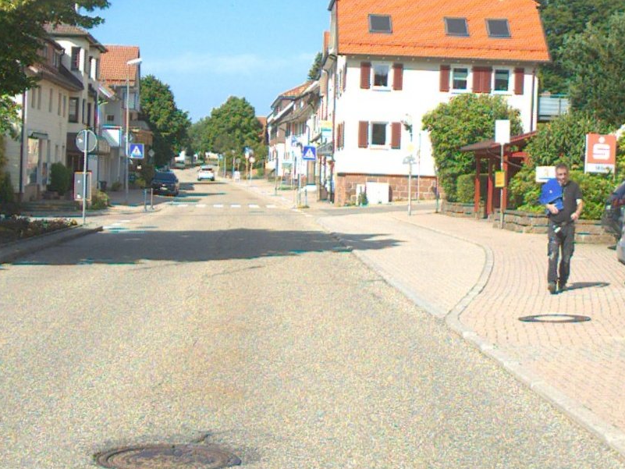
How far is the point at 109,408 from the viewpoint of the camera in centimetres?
866

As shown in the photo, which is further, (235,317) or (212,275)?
(212,275)

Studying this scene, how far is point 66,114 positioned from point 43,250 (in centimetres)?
4421

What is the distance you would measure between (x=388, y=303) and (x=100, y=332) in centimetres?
478

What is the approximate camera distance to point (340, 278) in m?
21.0

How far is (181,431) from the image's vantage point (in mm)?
7854

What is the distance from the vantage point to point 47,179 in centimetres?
6225

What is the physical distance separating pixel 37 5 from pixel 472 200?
99.4ft

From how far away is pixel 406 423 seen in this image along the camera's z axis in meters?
8.18

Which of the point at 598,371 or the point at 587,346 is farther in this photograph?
the point at 587,346

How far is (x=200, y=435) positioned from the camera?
775 cm

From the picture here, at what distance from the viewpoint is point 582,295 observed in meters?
18.0

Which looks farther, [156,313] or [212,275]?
[212,275]

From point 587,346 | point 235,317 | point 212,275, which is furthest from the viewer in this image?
point 212,275

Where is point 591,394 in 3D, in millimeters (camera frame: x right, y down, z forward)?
(2012, 1100, 9236)

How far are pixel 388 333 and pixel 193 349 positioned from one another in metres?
2.31

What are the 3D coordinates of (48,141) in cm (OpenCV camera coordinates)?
(-1296, -433, 6145)

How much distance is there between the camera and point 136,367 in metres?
10.6

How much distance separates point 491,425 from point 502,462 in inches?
45.7

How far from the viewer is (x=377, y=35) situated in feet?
213

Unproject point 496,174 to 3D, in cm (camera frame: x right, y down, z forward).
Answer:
(669, -209, 4607)

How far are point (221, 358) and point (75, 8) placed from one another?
1062 cm

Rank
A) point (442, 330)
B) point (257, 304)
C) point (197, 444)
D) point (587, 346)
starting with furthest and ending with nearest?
point (257, 304) > point (442, 330) > point (587, 346) > point (197, 444)
